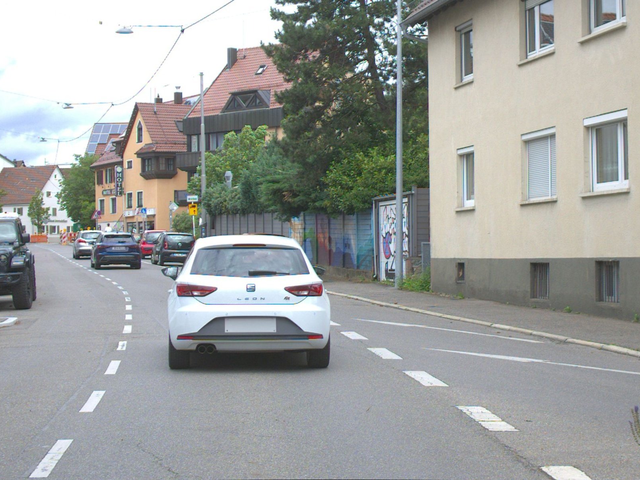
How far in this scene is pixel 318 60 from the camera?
4200cm

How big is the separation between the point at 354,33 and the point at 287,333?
26814 mm

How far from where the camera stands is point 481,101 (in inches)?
1219

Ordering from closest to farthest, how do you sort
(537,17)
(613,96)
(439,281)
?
(613,96), (537,17), (439,281)

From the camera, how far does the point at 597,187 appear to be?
24.9 m

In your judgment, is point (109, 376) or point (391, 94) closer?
point (109, 376)

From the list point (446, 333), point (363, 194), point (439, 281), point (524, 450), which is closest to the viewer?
point (524, 450)

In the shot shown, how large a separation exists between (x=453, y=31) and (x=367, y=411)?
22.6 meters

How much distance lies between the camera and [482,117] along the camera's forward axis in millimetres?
30853

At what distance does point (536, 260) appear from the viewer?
27791 mm

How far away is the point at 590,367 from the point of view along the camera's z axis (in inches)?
638

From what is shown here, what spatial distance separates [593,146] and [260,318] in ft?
42.6

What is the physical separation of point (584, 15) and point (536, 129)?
3.05 metres

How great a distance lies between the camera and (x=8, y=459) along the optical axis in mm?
9121

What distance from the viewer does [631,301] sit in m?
24.0

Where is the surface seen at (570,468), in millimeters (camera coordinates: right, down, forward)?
(1607, 1452, 8790)

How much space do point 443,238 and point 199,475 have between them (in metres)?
25.4

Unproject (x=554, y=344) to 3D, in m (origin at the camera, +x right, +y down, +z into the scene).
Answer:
(3.45, 1.52, 20.16)

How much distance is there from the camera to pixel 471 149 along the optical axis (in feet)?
104

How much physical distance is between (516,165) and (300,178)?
15736 mm

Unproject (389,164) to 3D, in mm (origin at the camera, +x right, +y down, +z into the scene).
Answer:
(1972, -2143, 39205)

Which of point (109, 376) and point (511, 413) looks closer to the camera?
point (511, 413)

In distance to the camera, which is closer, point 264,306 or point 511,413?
point 511,413
